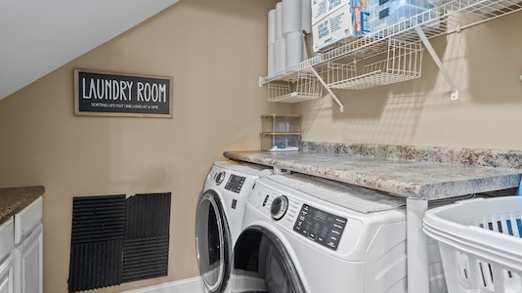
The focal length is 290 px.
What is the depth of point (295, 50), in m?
2.188
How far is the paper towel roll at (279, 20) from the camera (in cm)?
233.6
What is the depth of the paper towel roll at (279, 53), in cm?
228.9
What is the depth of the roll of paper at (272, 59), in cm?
239.5
